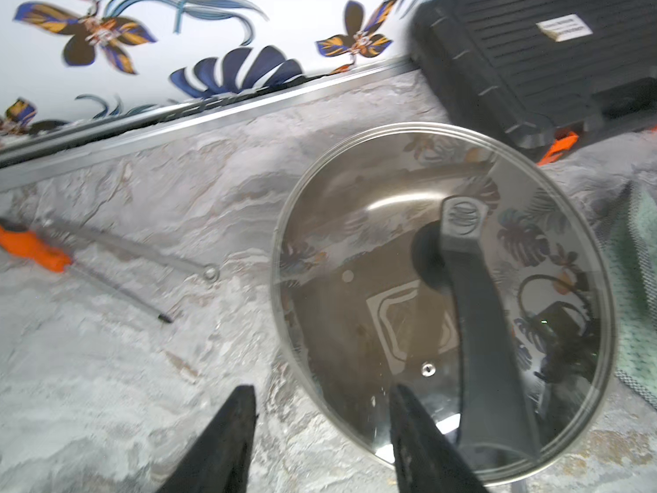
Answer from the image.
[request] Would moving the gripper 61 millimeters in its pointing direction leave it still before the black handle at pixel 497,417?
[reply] No.
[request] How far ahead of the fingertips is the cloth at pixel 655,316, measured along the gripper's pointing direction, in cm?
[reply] 18.9 centimeters.
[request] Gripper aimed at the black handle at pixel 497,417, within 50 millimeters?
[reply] No.
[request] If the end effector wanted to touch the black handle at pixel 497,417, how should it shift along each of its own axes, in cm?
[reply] Right: 9.1 centimeters, down: 6.0 centimeters, forward: 3.4 centimeters.
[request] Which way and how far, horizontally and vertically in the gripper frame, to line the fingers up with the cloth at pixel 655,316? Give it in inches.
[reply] Right: 14.5 inches, down: 5.2 inches.
